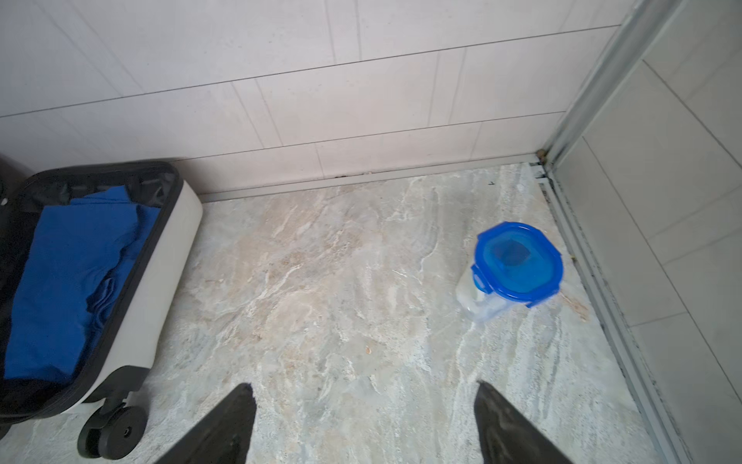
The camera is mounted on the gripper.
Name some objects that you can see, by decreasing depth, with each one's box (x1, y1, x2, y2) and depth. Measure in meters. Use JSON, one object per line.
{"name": "blue folded cloth", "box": [4, 186, 159, 384], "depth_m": 0.433}
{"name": "white suitcase", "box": [0, 162, 203, 459], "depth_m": 0.354}
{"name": "clear container with blue lid", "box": [456, 222, 563, 321], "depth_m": 0.287}

